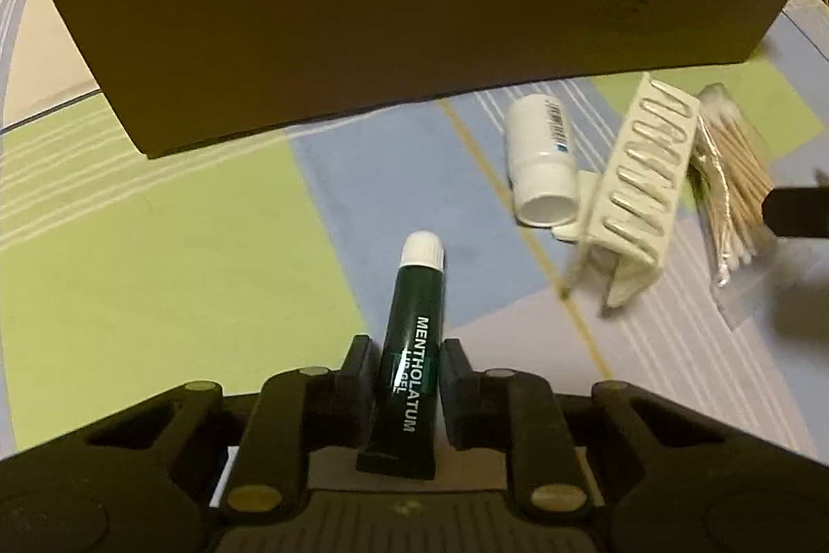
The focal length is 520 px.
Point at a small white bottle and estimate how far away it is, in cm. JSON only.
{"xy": [540, 160], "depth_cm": 18.4}
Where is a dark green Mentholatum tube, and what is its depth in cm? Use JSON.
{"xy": [414, 331], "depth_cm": 15.1}
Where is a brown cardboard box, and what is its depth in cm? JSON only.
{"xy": [418, 10], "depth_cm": 17.6}
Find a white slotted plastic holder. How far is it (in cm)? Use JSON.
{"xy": [641, 178], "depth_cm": 16.0}
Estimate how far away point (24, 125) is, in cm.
21.2
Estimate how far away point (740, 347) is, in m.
0.176
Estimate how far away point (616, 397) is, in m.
0.088
